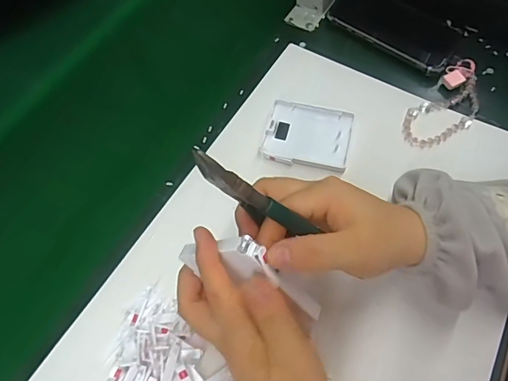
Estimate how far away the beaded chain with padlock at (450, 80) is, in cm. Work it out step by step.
Edges: (475, 63), (405, 141)
Actual size ~ 11.2 cm
Apparent size = sqrt((475 - 405)**2 + (141 - 63)**2) = 105 px
Focal length ~ 420 px
Depth = focal length * actual size / apparent size = 420 * 11.2 / 105 = 44.8 cm
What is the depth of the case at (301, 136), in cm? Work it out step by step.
Edges: (264, 128), (350, 143)
Actual size ~ 8.9 cm
Apparent size = sqrt((350 - 264)**2 + (143 - 128)**2) = 87 px
Depth = focal length * actual size / apparent size = 420 * 8.9 / 87 = 43.0 cm
